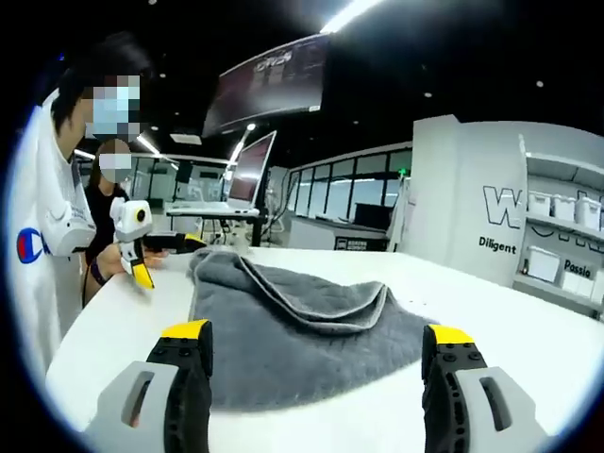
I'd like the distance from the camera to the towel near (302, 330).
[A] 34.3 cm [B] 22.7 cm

B

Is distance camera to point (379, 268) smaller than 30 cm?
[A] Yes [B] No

B

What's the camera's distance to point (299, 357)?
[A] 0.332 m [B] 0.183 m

B

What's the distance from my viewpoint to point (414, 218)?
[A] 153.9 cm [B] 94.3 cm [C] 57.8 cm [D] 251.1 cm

D

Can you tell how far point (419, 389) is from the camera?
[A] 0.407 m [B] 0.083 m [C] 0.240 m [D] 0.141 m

D

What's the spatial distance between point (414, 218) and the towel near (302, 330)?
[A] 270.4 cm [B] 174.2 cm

A

